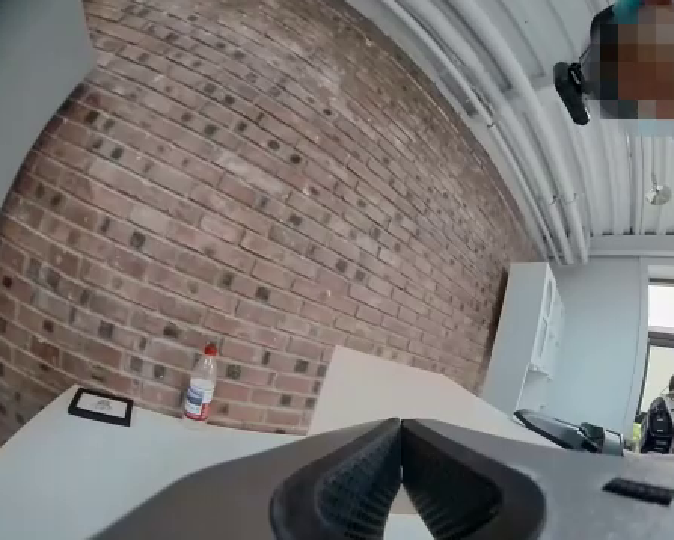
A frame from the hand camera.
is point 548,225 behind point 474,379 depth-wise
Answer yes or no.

yes

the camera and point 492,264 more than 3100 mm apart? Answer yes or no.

no

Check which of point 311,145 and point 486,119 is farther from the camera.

point 486,119

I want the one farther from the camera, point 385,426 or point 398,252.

point 398,252

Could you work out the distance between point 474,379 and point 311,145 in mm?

1485

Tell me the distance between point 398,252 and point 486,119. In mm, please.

1057

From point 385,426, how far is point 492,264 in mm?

1526

